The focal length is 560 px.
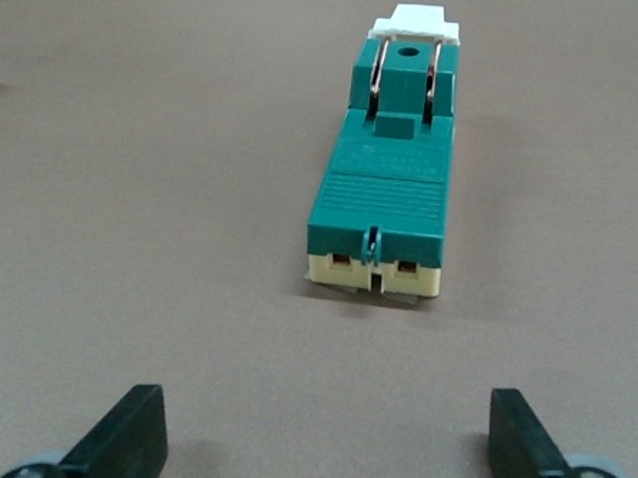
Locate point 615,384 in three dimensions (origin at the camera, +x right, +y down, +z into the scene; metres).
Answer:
(0.087, 0.043, 0.155)

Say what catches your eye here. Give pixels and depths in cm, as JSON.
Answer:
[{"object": "load switch", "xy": [391, 174], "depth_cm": 19.1}]

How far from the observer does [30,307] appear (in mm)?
194

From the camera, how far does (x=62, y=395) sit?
168 mm

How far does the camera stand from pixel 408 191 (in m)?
0.18

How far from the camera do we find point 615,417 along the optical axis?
0.15m

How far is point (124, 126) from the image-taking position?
0.28m

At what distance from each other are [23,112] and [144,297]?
16.0 centimetres

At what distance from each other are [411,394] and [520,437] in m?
0.04

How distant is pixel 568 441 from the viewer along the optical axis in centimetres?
14.5

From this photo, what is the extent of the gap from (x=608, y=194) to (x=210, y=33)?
26.3 centimetres

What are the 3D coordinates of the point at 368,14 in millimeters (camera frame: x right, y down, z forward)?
(35, -155, 374)

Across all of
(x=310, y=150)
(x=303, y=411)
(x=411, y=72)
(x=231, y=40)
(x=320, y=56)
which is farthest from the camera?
(x=231, y=40)

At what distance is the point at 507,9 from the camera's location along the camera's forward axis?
1.230ft

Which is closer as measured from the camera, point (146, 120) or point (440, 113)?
point (440, 113)

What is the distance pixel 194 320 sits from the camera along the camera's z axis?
0.18 meters

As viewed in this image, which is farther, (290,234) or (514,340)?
(290,234)

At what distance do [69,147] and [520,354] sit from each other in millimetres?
218
